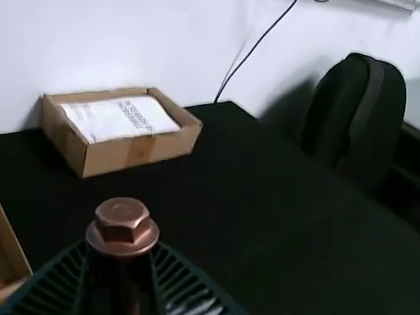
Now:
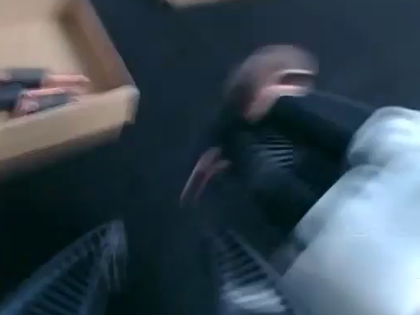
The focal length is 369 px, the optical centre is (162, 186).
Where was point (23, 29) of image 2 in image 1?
out of view
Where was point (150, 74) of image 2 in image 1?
[58, 250]
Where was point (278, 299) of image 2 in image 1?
on the gripper
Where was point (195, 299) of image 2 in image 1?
out of view
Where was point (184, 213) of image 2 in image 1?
out of view
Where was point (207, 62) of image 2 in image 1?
hidden
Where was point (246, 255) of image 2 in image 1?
on the gripper
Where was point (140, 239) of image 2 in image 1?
out of view
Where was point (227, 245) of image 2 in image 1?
on the gripper
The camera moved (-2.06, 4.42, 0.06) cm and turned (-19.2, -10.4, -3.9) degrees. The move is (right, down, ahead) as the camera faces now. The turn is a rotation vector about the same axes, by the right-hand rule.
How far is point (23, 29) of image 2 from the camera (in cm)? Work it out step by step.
Same point in image 1: out of view, so can't triangulate
Estimated depth ≈ 35.2 cm
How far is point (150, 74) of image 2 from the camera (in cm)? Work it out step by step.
Same point in image 1: (58, 250)
Lens distortion: small
With the camera's turn undone = (58, 250) rotated by (19.2, 10.4, 3.9) degrees = (128, 120)
Disparity in y = 120 - 74 = 46 px
Pixels from centre = 120 - 186 = -66 px
Depth = (focal length * move down - pixels from centre * move ahead) / disparity = (369 * 4.42 - (-66) * 0.06) / 46 = (1630.98 - (-3.96)) / 46 = 1634.94 / 46 = 35.5 cm
